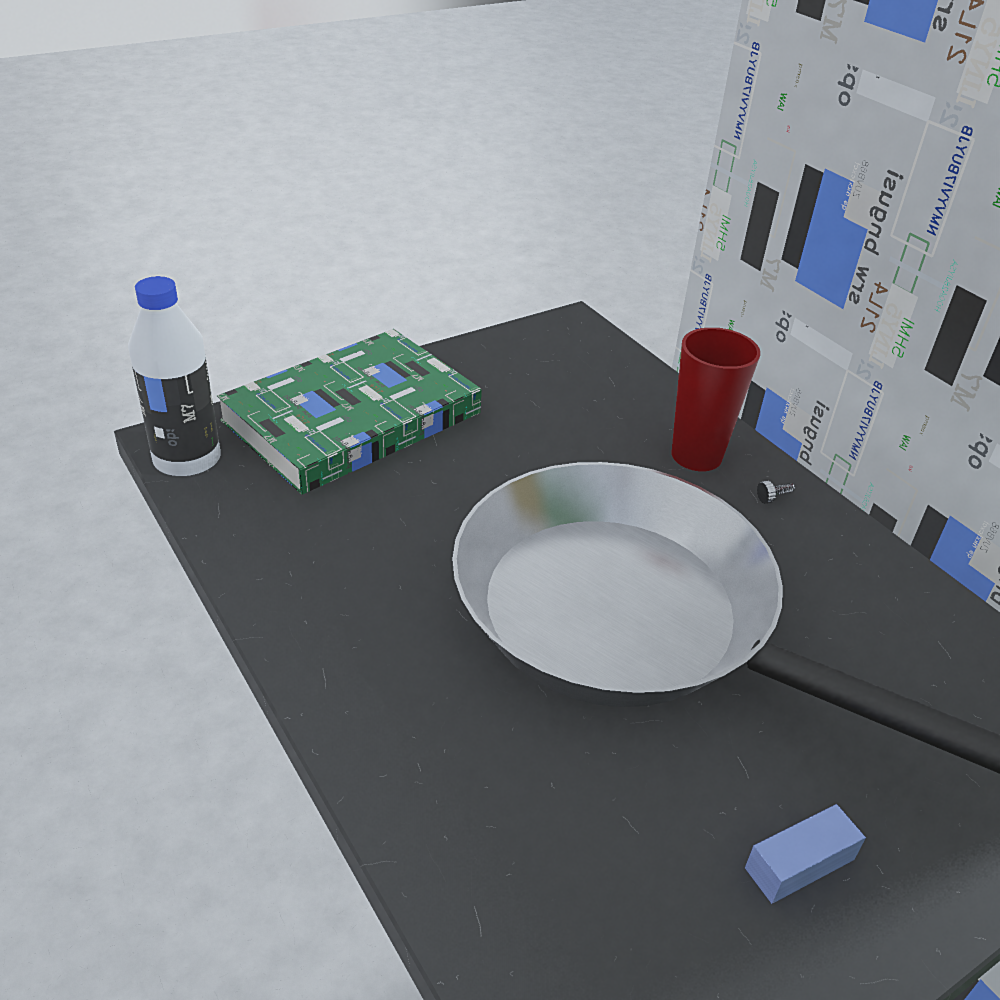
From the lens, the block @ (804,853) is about 58 centimetres away.
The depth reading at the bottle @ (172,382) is 79 centimetres.
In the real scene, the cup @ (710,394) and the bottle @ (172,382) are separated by 44 centimetres, point to point.
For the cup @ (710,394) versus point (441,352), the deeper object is point (441,352).
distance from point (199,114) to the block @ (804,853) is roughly 394 centimetres
